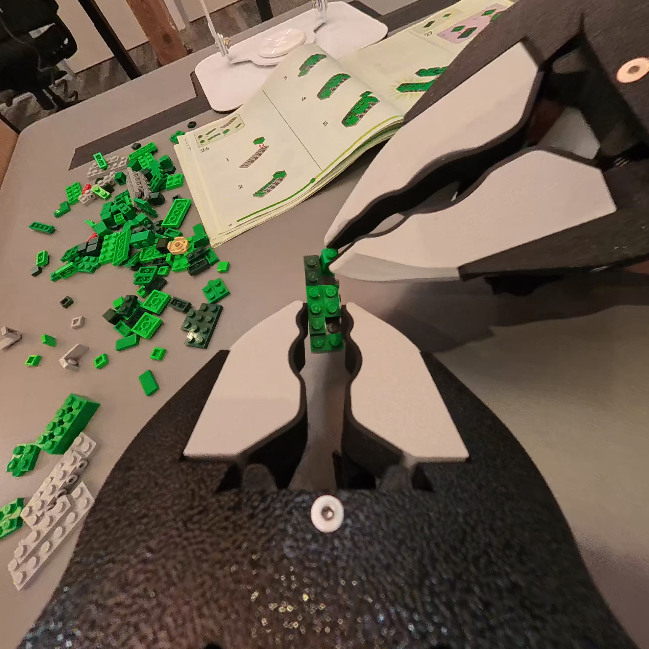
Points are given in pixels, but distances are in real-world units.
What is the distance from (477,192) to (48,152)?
52.7 centimetres

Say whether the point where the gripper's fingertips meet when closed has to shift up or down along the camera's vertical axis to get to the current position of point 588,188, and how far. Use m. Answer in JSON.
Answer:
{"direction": "up", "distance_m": 0.029}

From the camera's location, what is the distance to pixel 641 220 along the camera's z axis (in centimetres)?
7.2

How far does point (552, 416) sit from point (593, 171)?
10.5 cm

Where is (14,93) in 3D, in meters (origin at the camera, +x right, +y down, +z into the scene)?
(-1.777, -1.323, 1.560)

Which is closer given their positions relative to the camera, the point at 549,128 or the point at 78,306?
the point at 549,128

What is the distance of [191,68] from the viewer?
38.7cm

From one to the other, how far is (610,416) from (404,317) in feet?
0.33

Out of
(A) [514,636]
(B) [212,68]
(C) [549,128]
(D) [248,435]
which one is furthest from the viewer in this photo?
(B) [212,68]

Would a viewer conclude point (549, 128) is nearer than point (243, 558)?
No

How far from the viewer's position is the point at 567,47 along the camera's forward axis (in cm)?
8.4

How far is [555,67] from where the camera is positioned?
3.26 inches

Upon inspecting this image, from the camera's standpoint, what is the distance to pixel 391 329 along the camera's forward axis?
0.11 m

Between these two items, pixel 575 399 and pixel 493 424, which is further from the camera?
pixel 575 399

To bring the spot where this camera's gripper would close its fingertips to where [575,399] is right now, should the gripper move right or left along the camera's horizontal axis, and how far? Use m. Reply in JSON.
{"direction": "right", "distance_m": 0.118}

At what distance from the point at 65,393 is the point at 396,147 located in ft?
0.82

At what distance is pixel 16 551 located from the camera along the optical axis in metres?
0.14

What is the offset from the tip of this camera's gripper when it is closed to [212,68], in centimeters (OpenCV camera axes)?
(-15.0, -33.3, 21.9)

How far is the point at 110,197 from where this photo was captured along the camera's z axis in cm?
28.2

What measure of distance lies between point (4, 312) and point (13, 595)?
0.21 metres

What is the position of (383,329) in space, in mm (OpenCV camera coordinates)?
(23, 2, 107)

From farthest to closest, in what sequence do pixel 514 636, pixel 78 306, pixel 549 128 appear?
pixel 78 306 > pixel 549 128 > pixel 514 636

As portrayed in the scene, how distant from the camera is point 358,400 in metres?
0.08

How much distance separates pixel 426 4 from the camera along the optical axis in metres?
0.33

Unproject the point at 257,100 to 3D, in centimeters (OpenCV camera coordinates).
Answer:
(-7.2, -24.1, 29.2)

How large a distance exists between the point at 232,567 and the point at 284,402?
0.04 m

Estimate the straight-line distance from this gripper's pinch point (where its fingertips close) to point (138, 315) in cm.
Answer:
14.5
